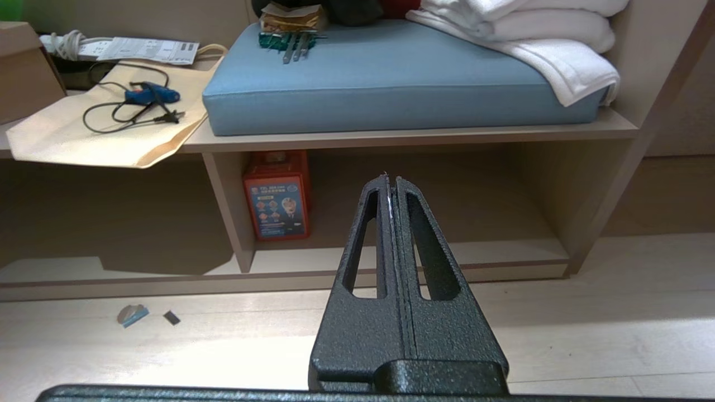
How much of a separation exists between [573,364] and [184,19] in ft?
4.020

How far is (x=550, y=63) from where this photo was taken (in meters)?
0.619

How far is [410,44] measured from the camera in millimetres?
722

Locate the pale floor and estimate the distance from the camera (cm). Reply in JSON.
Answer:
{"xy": [224, 335], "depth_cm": 79.4}

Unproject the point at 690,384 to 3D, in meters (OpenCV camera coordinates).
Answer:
(0.651, 0.357, 0.707)

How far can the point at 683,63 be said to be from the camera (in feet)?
1.893

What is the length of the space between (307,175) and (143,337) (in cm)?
51.6

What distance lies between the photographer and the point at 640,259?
946mm

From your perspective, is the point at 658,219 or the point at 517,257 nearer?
the point at 517,257

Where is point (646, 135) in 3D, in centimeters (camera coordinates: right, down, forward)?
(52.4, -12.5, 65.6)

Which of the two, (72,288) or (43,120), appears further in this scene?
(72,288)

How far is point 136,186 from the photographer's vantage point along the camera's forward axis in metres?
1.064

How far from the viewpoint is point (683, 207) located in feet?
3.583

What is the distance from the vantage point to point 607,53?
71.2 centimetres

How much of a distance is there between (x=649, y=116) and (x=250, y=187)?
0.787 meters

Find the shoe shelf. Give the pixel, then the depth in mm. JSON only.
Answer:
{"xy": [491, 254], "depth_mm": 882}

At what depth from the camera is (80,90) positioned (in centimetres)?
79.0

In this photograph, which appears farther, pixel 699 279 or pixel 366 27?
pixel 699 279

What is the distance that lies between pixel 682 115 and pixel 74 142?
1.682 metres
